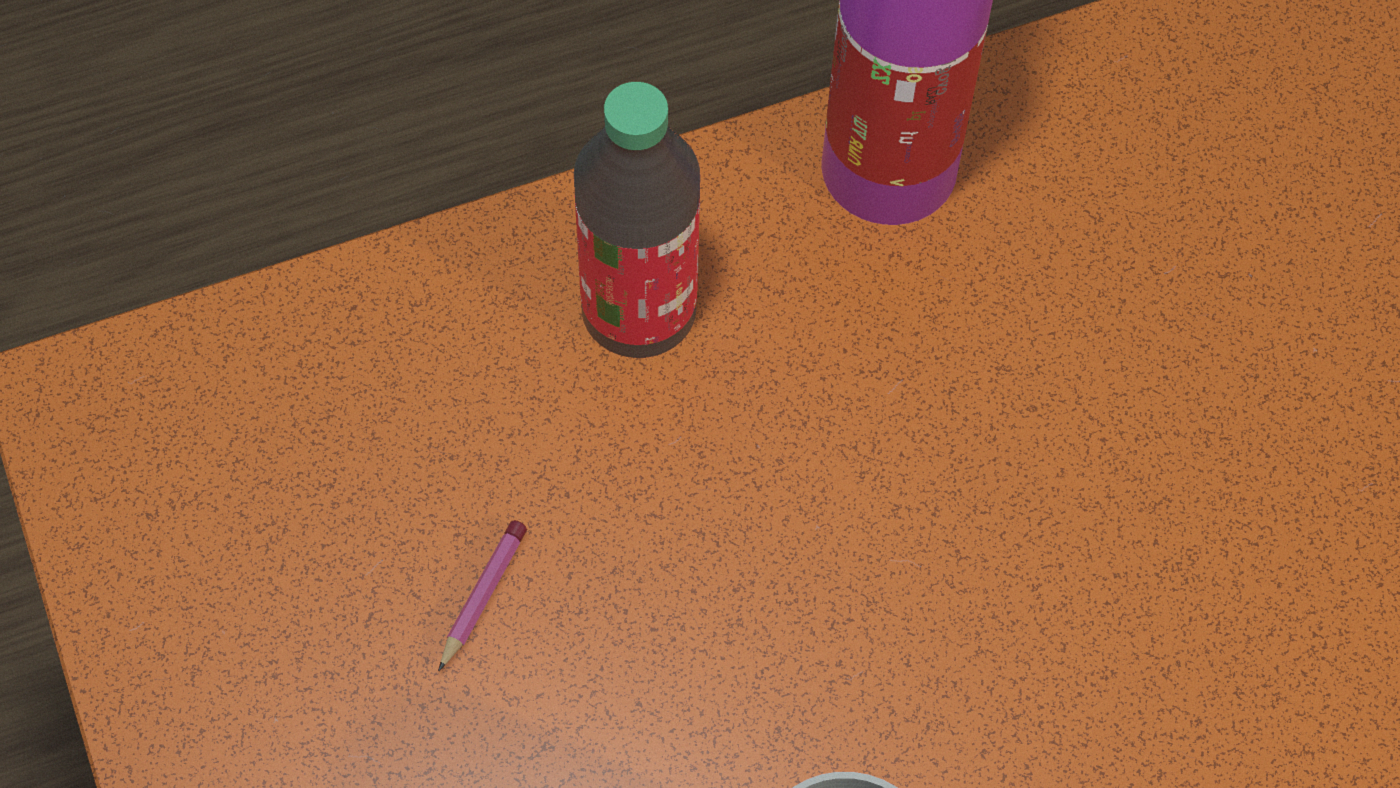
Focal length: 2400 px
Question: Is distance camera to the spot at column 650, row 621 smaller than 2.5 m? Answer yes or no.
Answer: yes

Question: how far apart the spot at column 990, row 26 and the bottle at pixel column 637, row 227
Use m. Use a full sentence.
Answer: Between the spot at column 990, row 26 and the bottle at pixel column 637, row 227, the distance is 1.19 m.

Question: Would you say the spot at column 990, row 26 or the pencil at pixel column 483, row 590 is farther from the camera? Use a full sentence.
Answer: In this photo, of the spot at column 990, row 26 and the pencil at pixel column 483, row 590, the more distant one is the spot at column 990, row 26.

